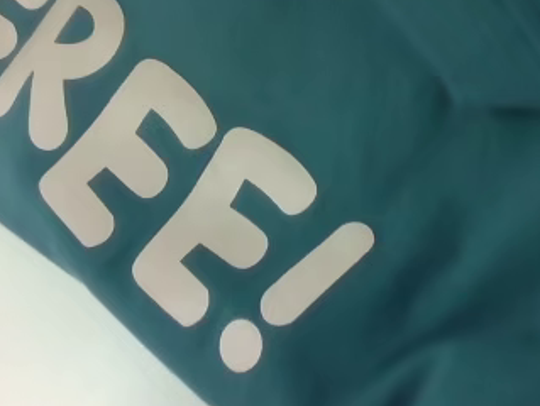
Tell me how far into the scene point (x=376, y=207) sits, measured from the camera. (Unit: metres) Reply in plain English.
The estimated depth of point (x=376, y=207) from the camera is 0.264 metres.

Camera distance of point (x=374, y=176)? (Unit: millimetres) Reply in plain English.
The distance between the lens and point (x=374, y=176) is 264 millimetres.

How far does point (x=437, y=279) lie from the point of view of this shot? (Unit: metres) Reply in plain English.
Point (x=437, y=279) appears at a camera distance of 0.255 metres.

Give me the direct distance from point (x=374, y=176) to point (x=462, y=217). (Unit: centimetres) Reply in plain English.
The estimated distance from point (x=462, y=217) to point (x=374, y=176) is 2.6 centimetres.

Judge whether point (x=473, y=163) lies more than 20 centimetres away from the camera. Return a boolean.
true

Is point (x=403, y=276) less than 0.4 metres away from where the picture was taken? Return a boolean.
true

